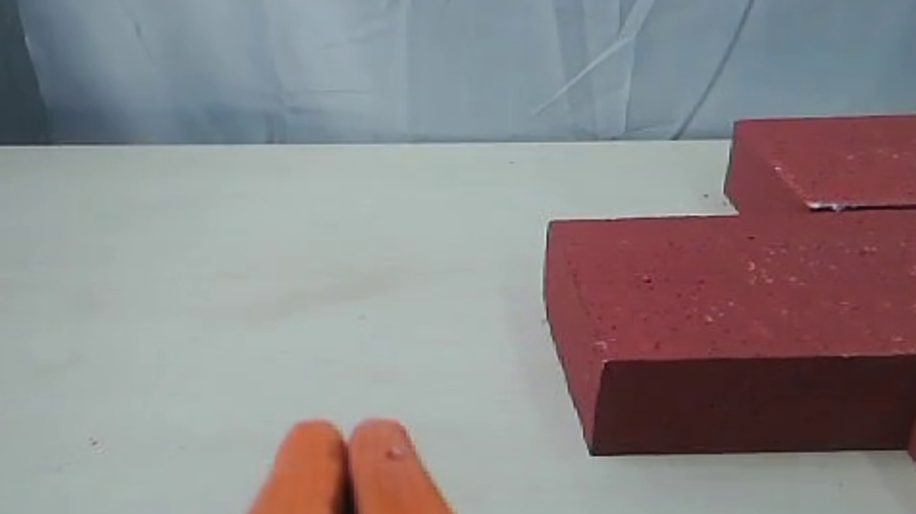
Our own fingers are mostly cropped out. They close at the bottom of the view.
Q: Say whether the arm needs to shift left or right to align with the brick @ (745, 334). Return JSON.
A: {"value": "right"}
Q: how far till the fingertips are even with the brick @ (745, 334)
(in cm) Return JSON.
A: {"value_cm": 24.5}
